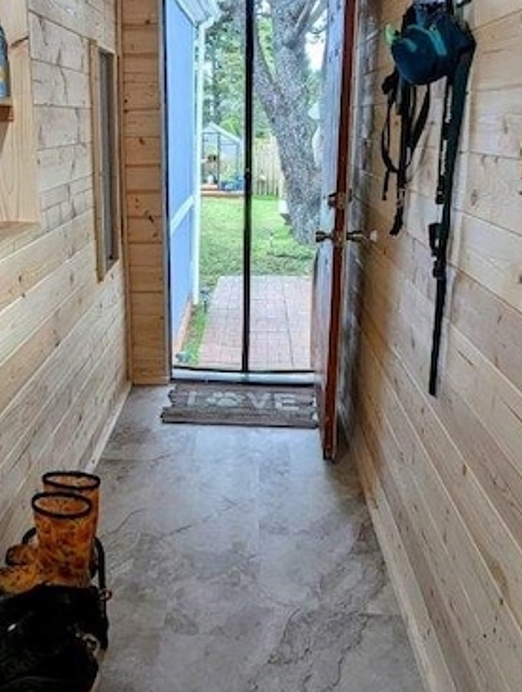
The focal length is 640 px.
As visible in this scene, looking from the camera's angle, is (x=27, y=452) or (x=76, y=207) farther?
(x=76, y=207)

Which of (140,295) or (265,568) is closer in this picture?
(265,568)

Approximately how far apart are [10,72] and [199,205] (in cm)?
489

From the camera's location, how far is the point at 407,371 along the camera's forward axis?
88.7 inches

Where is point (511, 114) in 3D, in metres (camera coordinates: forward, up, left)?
(1.40, 0.50, -0.52)

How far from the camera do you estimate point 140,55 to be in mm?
3274

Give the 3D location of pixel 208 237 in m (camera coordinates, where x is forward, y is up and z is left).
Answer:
(7.67, 1.35, 0.67)

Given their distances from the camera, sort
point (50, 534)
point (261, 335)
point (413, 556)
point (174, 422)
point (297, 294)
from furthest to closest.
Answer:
point (297, 294)
point (261, 335)
point (174, 422)
point (413, 556)
point (50, 534)

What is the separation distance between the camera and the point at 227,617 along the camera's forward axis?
83.1 inches

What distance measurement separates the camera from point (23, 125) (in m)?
1.81

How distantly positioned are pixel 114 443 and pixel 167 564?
96 cm

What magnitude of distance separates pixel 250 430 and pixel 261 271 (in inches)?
140

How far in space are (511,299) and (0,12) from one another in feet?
5.09

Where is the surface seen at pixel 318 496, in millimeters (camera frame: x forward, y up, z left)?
(2830, -617, -218)

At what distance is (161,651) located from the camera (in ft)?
6.40

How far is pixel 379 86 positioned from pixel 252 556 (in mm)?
1975

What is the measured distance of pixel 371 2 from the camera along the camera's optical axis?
291cm

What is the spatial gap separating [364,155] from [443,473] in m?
1.72

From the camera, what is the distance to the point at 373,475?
2.73 meters

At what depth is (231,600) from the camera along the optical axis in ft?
7.17

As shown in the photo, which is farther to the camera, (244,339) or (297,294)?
(297,294)

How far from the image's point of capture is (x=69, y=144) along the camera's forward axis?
232cm

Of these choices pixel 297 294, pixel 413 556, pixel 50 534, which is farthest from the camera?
pixel 297 294
